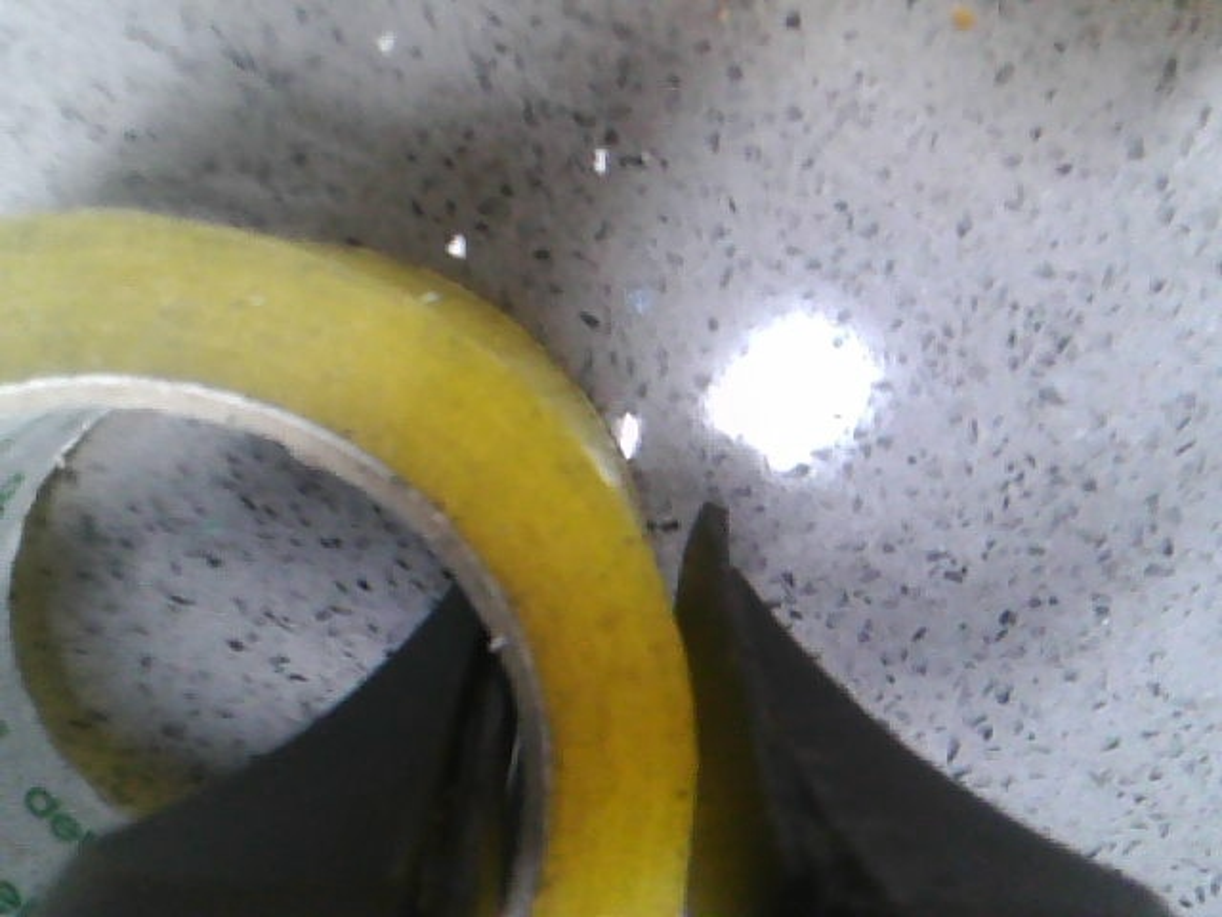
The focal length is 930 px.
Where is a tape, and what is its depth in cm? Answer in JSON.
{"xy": [346, 354], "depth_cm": 9.1}
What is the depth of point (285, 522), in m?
0.144
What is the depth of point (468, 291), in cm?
13.8
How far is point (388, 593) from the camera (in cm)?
14.5
